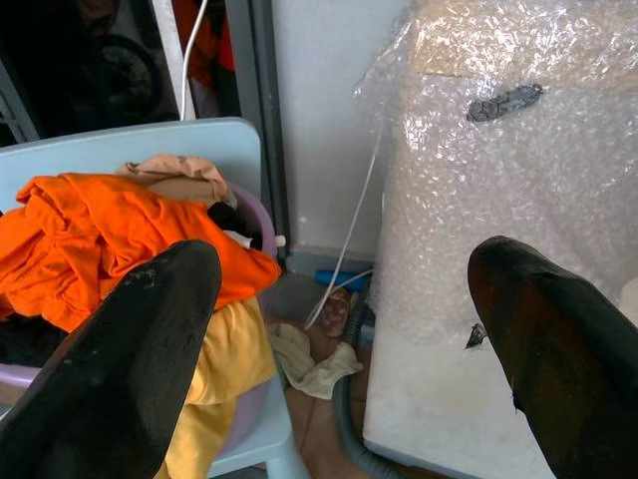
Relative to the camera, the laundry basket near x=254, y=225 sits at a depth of 49.4 cm.
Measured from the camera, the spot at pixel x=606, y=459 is 6.0 cm away.
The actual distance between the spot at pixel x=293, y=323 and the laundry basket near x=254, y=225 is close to 63.3 cm.
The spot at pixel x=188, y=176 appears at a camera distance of 48.0 cm.
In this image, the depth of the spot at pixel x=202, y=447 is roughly 37.3 cm.
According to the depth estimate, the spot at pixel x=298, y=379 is 96.5 cm from the camera.
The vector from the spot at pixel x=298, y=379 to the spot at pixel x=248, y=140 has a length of 60.5 cm.
